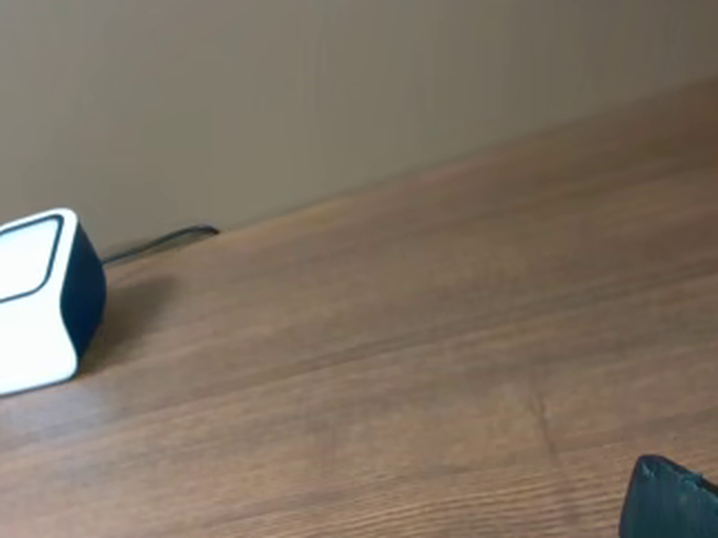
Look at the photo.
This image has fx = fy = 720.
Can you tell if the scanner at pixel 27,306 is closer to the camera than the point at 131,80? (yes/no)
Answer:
Yes
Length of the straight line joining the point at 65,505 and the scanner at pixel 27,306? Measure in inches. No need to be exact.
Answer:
It's about 6 in.
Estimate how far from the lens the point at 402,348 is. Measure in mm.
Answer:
It's roughly 421 mm from the lens.
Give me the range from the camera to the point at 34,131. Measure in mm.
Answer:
573 mm from the camera.
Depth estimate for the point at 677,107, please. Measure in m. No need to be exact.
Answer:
Roughly 0.57 m from the viewpoint.
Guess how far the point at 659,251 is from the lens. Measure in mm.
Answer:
About 426 mm from the camera.
